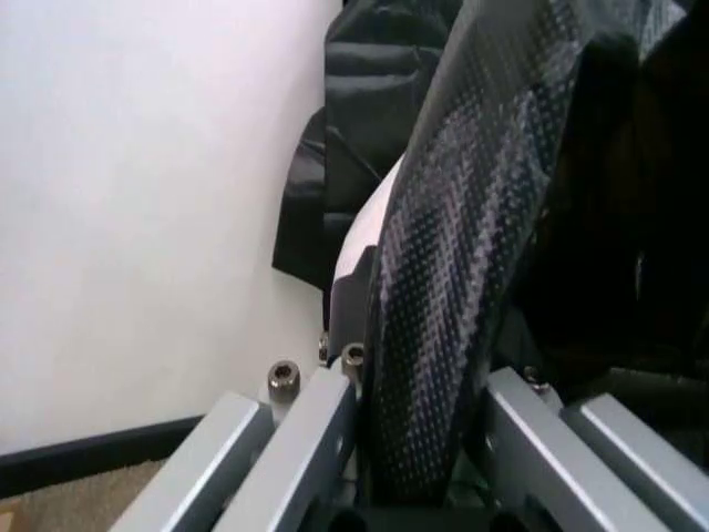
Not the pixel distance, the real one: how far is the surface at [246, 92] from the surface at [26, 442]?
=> 43.6cm
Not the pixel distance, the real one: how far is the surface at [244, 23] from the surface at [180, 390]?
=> 36.3cm
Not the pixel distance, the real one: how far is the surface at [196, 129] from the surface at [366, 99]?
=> 17.7cm
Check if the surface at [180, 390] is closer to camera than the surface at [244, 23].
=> no
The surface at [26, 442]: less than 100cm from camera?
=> yes
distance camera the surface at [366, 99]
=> 35.3cm
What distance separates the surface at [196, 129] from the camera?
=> 36.9cm
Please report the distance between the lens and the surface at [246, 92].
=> 37.1cm
